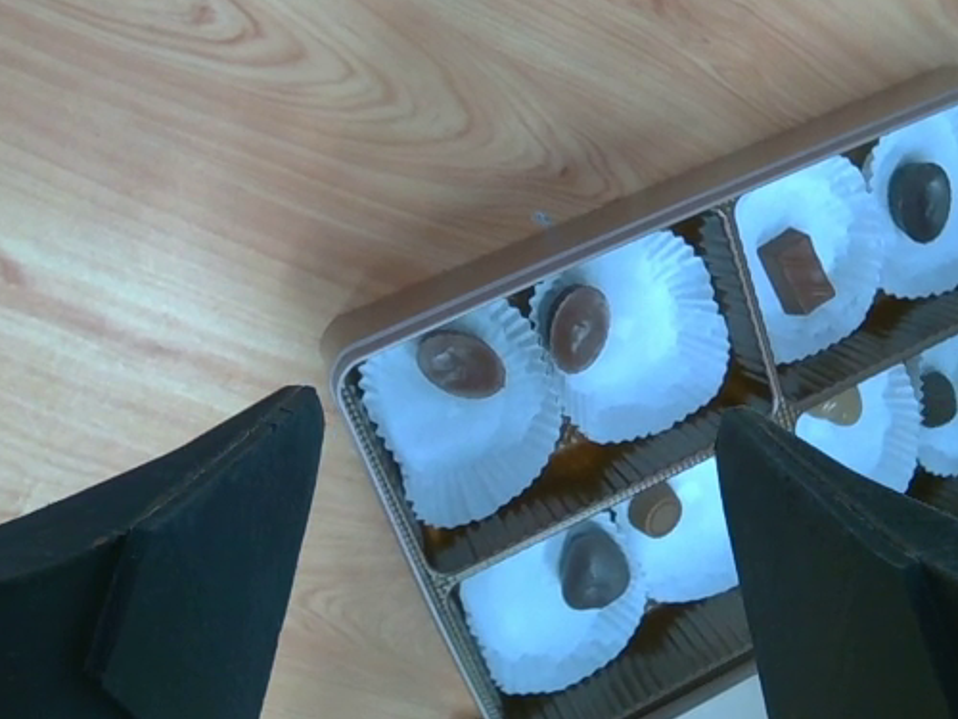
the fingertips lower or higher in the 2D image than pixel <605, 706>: higher
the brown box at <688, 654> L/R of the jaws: right
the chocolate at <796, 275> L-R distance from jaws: right 11.9 cm
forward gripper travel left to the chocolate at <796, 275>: 16.7 cm
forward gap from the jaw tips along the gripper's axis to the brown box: 3.9 cm
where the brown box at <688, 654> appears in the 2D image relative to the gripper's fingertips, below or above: below
